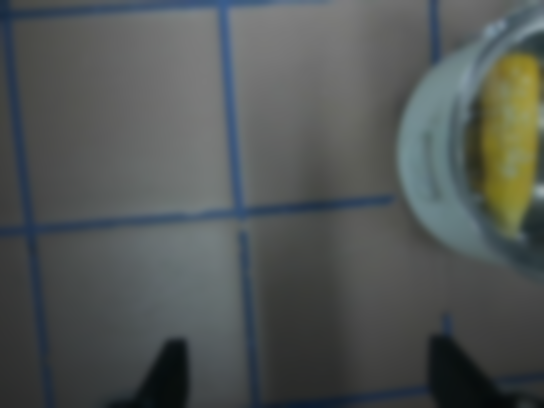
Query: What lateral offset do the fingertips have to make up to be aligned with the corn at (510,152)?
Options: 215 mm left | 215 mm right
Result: 215 mm right
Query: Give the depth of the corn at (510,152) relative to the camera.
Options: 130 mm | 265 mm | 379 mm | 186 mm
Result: 379 mm
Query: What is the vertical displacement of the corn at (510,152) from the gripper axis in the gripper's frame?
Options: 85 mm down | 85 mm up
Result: 85 mm up
